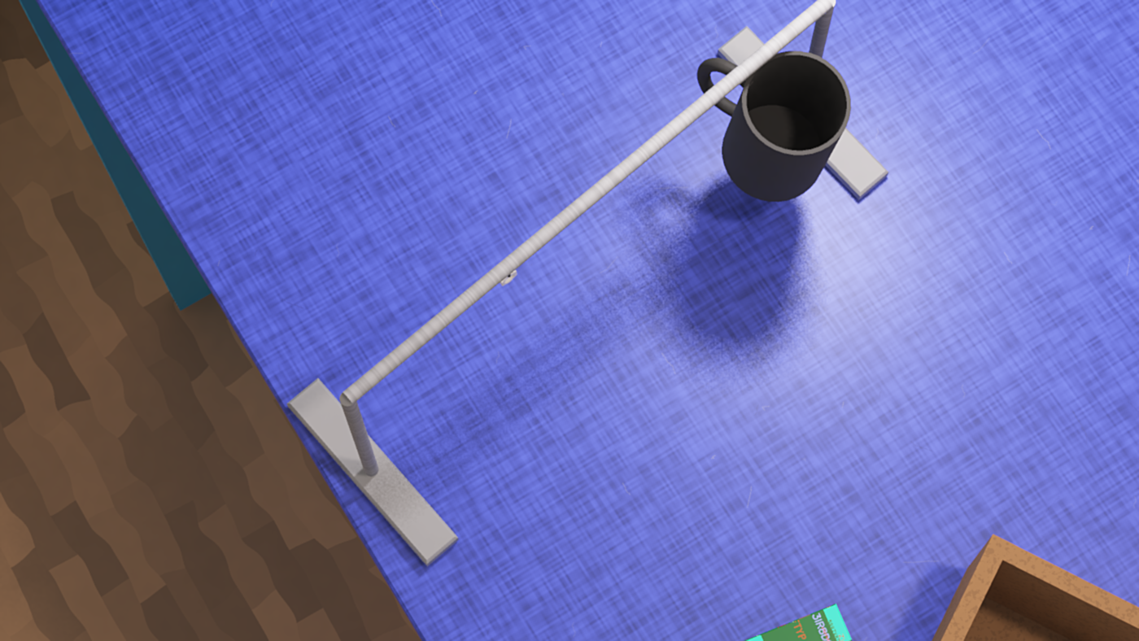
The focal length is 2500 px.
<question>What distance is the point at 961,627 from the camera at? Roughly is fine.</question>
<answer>1.7 m</answer>
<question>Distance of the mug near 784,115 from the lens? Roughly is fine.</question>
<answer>1.8 m</answer>
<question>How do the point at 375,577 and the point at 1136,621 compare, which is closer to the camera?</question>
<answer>the point at 1136,621</answer>
